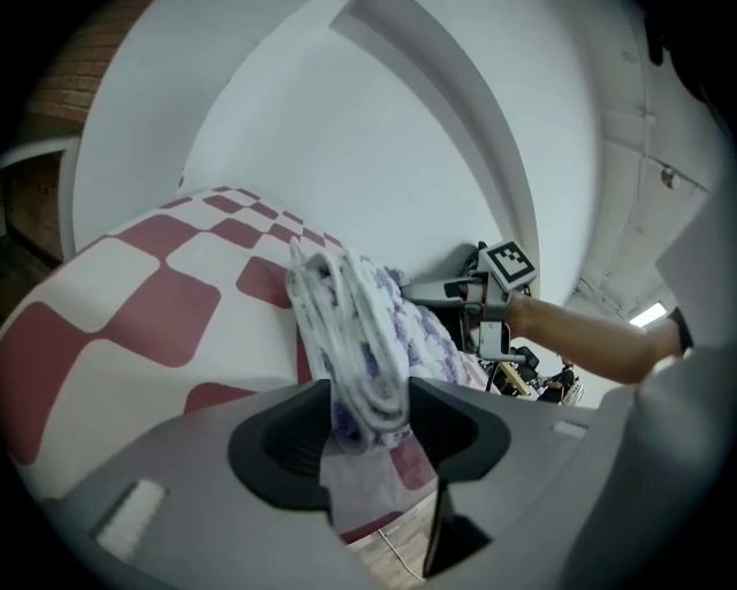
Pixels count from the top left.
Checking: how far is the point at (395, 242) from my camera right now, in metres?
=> 0.691
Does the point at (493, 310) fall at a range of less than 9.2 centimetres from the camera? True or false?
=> False
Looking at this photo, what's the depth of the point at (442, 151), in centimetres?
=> 51.0
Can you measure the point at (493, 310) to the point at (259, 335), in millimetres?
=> 247
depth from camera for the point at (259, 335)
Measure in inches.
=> 4.9
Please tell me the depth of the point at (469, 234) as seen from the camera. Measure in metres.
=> 0.789
